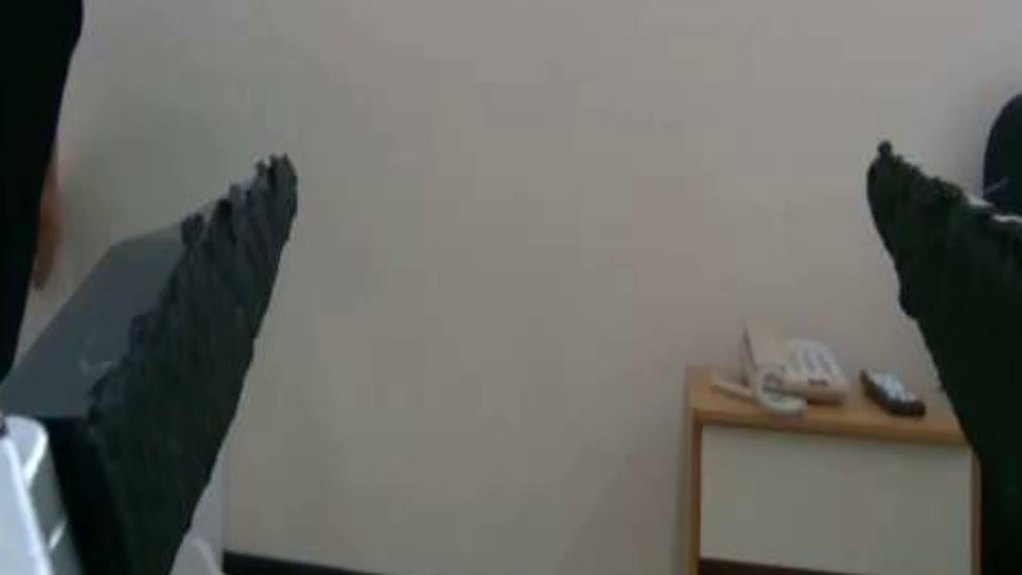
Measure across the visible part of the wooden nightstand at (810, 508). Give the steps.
True size: about 39.7 cm
Edges: (684, 508), (977, 508)
Size in the image = 977 - 684 = 293 px
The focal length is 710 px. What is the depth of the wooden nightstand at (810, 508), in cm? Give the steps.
Depth = focal length * true size / size in the image = 710 * 39.7 / 293 = 96.2 cm
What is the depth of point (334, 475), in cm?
152.1
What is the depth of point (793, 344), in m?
1.220
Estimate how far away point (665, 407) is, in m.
1.393
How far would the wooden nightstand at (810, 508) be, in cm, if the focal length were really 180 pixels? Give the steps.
Depth = focal length * true size / size in the image = 180 * 39.7 / 293 = 24.4 cm
